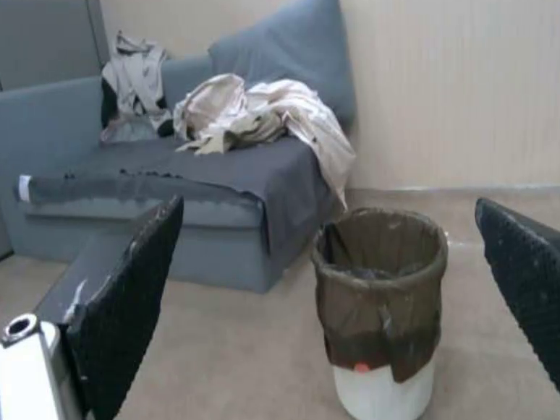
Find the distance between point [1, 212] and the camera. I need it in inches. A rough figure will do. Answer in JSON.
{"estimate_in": 64}
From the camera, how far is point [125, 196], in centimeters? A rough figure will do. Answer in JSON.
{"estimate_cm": 120}
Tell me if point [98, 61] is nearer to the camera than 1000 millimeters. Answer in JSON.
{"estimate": false}
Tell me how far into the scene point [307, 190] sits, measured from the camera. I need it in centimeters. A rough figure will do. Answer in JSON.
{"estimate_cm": 118}
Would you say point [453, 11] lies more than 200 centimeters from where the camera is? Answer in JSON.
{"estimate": false}
